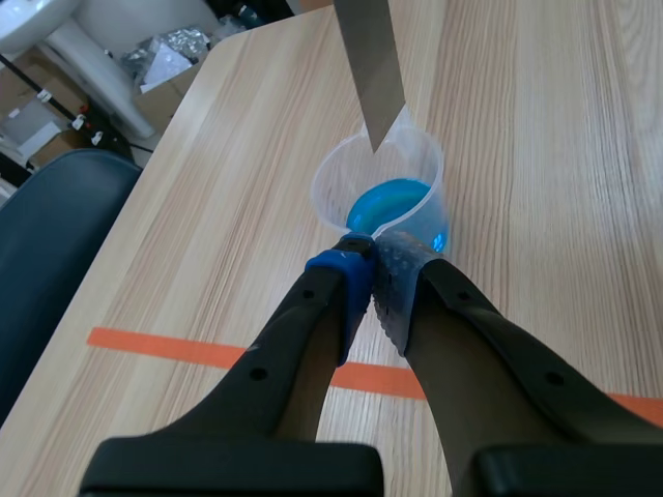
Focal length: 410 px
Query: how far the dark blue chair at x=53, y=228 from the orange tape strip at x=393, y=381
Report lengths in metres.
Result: 0.487 metres
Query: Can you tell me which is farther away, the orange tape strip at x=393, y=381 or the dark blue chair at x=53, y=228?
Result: the dark blue chair
